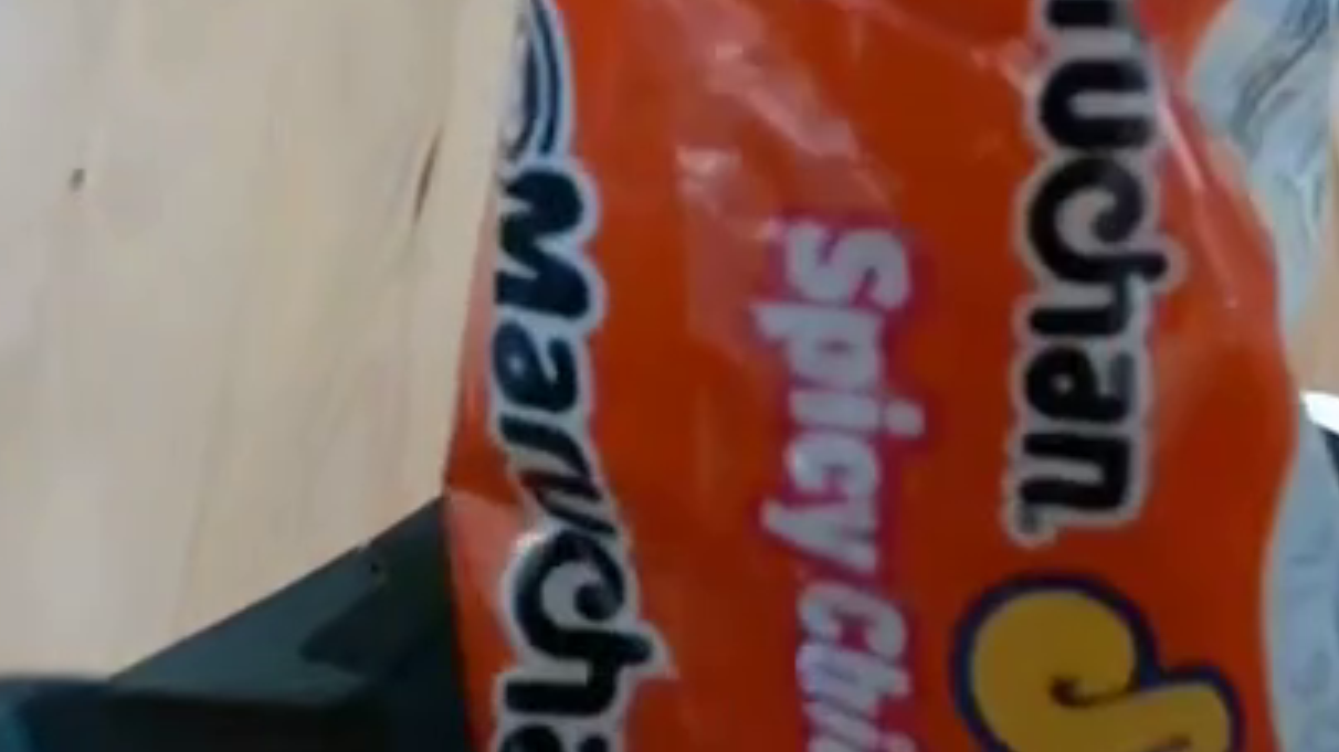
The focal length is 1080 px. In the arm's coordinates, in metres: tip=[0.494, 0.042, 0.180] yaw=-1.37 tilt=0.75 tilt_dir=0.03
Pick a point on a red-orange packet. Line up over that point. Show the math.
Red-orange packet: pixel (893, 289)
Where the gripper would land: (893, 463)
Offset right in the image: about -0.013 m
Offset up in the image: about -0.002 m
Image right, in the arm's axes = (cos(yaw), sin(yaw)) = (cos(-1.37), sin(-1.37)) = (0.199, -0.980)
Image up, in the arm's axes = (-sin(yaw), cos(yaw)) = (0.980, 0.199)
Move = offset right * image right + offset up * image up = -0.013 * (0.199, -0.980) + (-0.002) * (0.980, 0.199) = (-0.005, 0.012) m
New position = tip + move = (0.494, 0.042) + (-0.005, 0.012) = (0.489, 0.054) m
Length of the move = sqrt((-0.005)^2 + 0.012^2) = 0.013 m
Lined up to begin with (within 0.02 m)? 0.013 < 0.02, so yes
